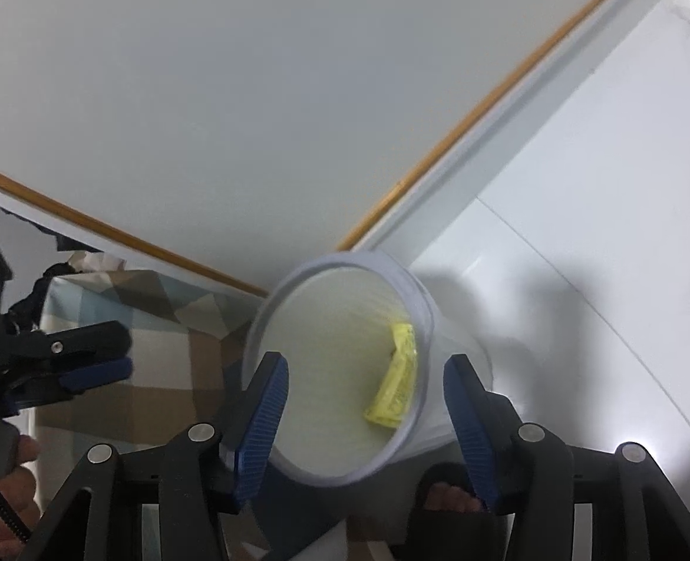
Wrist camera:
> Work out how much farther the spot at pixel (x=224, y=319) lies from the camera than the spot at pixel (x=627, y=386) does. (Unit: cm)
18.5 centimetres
> Let me know the depth of the spot at pixel (x=525, y=409). (Unit: cm)
38.6 centimetres
> Any idea how far the spot at pixel (x=525, y=409) is from the spot at pixel (x=492, y=94) in cm?
38.9 centimetres
> Work out how far the spot at pixel (x=164, y=323) is from the camera's viewpoint. (Unit: cm)
36.9 centimetres
> How far do you reckon the spot at pixel (x=627, y=386) is from the spot at pixel (x=300, y=514) in cm?
38.5 centimetres
> Give me the depth of the spot at pixel (x=449, y=483). (Unit: cm)
39.2 centimetres
> I need the actual distance from the spot at pixel (x=224, y=319) to the spot at pixel (x=449, y=483), not the on-screen one. (Unit: cm)
37.3 centimetres
